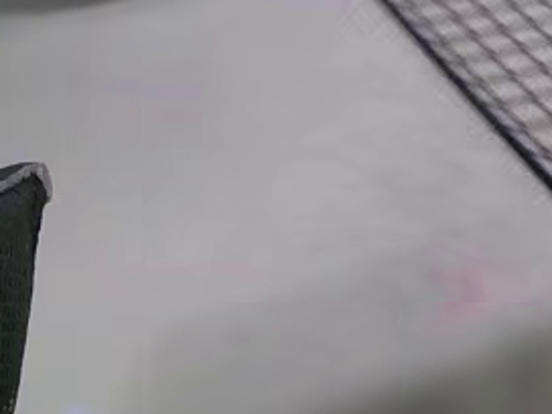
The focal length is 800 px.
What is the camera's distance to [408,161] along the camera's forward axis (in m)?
0.230

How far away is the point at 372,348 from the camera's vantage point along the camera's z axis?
0.603 feet

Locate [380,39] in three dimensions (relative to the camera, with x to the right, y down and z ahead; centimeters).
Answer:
(3.6, -5.8, 27.5)

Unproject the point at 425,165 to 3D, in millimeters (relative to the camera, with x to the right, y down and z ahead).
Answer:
(43, -12, 230)

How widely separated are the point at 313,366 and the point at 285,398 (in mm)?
11

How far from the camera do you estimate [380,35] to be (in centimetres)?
27.7

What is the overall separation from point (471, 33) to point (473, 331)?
0.426 ft

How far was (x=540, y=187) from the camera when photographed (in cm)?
22.3

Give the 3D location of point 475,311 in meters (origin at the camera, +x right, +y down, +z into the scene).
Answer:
(0.047, 0.024, 0.191)

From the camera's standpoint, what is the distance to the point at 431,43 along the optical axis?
273 mm

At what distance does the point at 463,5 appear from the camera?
29.0 cm

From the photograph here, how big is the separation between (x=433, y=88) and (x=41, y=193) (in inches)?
6.99

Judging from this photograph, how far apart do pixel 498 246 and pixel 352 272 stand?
0.039 metres

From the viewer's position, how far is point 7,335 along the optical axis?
0.281 feet

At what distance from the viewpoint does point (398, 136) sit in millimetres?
238

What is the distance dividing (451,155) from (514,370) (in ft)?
0.247

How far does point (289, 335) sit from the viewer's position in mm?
186
